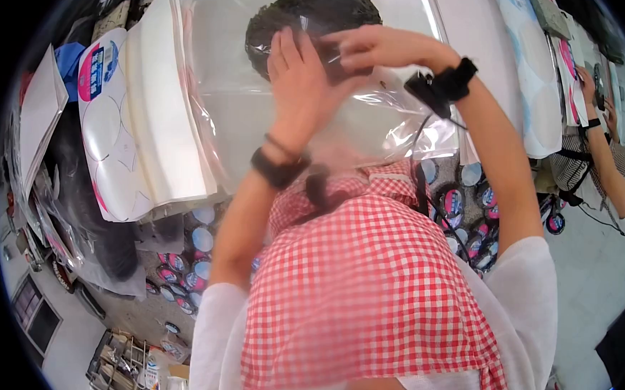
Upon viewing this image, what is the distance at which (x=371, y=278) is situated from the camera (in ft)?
0.522

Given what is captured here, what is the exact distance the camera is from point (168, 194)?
0.391 meters

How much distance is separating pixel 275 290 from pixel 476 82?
0.958ft

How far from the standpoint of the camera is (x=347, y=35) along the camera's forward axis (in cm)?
21.7

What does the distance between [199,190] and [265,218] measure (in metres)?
0.203

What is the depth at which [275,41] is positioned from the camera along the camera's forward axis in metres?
0.244

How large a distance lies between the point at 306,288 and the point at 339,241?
5.3cm

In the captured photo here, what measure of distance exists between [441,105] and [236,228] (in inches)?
11.92

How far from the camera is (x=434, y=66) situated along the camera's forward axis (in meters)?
0.177

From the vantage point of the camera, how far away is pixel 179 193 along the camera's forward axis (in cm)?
39.1

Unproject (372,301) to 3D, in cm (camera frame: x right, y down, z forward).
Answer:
(4.4, 8.1, 14.8)

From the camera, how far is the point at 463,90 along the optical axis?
0.174m

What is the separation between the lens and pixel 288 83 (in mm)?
254

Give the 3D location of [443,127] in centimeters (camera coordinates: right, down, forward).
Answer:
(22.4, -11.9, 32.2)

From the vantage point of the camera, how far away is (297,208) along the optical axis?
1.086 feet

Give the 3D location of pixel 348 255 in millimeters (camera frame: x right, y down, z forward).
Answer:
(31, 53, 186)

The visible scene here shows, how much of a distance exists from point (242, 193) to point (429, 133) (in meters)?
0.310
